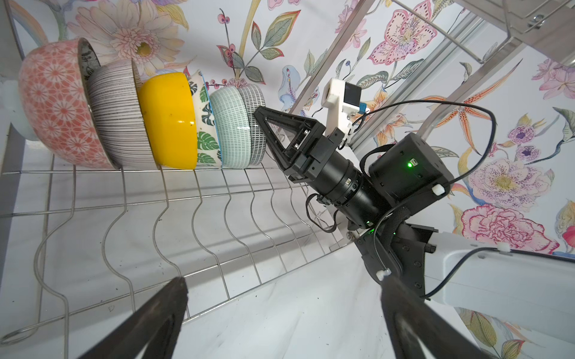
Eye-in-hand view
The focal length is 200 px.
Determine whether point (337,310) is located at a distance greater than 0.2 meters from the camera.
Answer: Yep
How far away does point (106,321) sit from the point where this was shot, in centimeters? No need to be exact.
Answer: 18 centimeters
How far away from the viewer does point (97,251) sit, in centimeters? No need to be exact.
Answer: 20 centimeters
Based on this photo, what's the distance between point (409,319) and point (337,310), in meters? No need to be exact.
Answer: 0.27 meters
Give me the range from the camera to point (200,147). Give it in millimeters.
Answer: 216 millimeters
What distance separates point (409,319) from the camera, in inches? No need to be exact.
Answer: 3 inches
